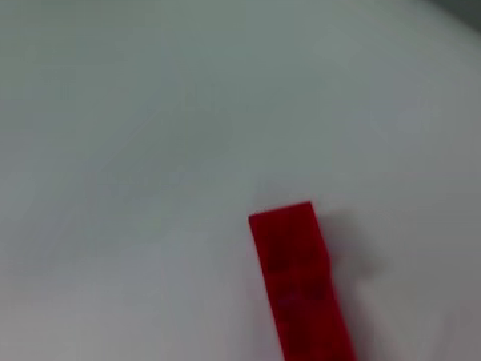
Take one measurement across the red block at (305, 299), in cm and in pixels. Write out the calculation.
Real size ≈ 1.5 cm
Edges: (272, 309), (334, 292)
Size in pixels = √((334 - 272)² + (309 - 292)²) = 64 px
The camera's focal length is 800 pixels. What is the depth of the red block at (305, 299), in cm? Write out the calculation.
Distance = focal length × real size / size in pixels = 800 × 1.5 / 64 = 18.8 cm
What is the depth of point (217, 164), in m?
0.203
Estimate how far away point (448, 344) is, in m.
0.191
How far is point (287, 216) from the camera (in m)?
0.195
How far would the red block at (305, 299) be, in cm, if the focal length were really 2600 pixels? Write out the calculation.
Distance = focal length × real size / size in pixels = 2600 × 1.5 / 64 = 60.9 cm
